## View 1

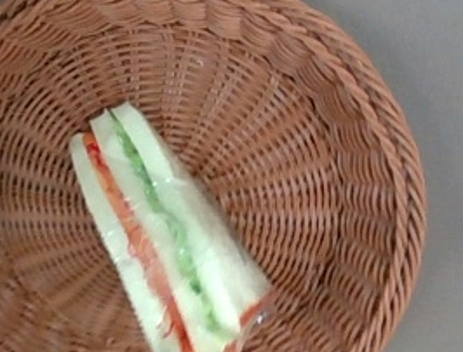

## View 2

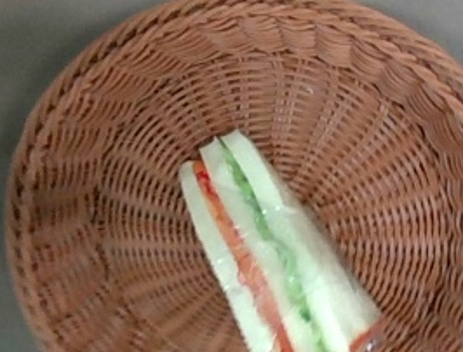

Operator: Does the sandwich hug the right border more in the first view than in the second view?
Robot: No
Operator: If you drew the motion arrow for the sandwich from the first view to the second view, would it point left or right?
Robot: Right
